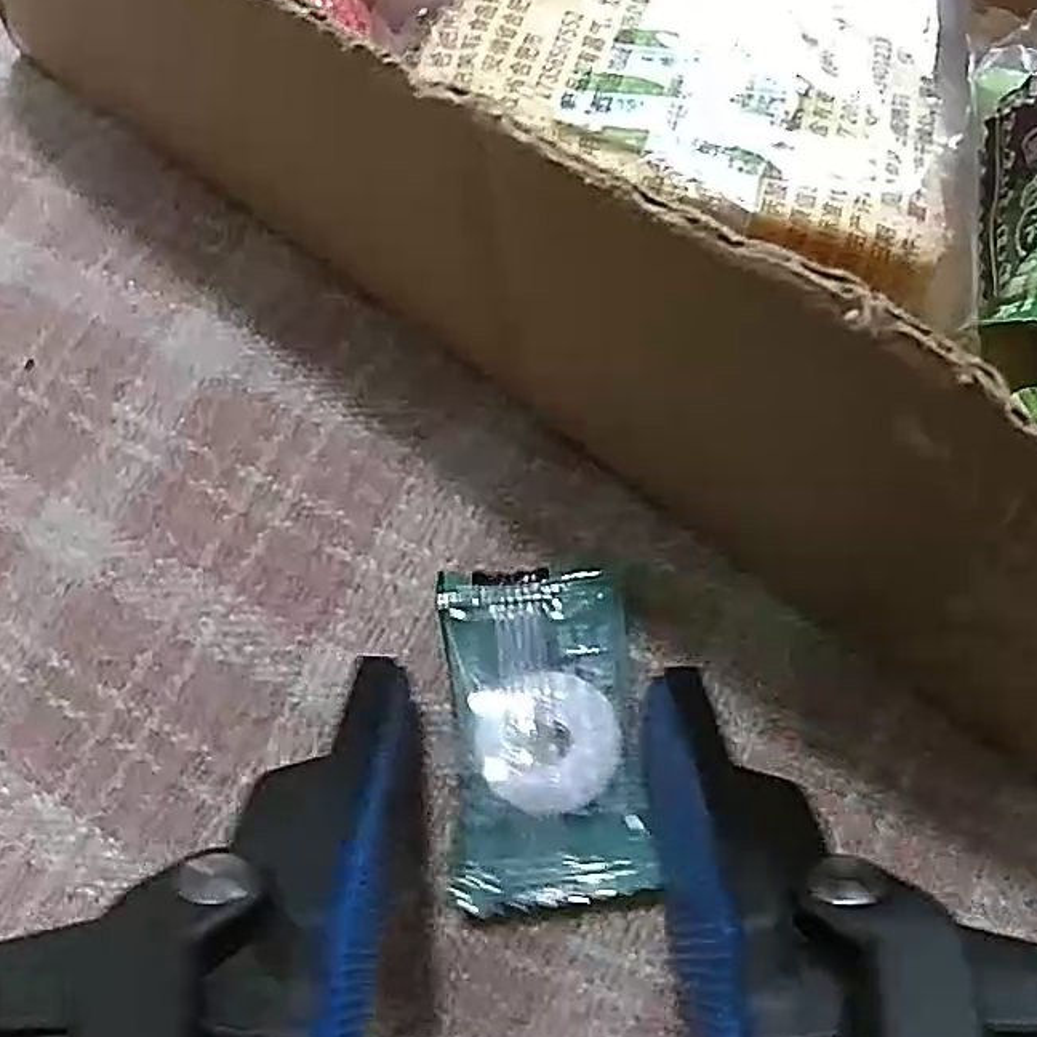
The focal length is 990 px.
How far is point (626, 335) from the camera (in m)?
0.107
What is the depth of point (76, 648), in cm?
12.9
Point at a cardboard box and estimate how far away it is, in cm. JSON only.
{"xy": [852, 453], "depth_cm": 9.4}
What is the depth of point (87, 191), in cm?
17.1
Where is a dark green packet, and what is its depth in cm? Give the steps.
Location: (551, 778)
Edge pixels: (454, 746), (635, 738)
Size in the image = √((635 - 454)² + (746 - 738)²) = 181 px
Physical size ≈ 2.3 cm
Distance = focal length · physical size / size in the image = 990 · 2.3 / 181 = 12.6 cm
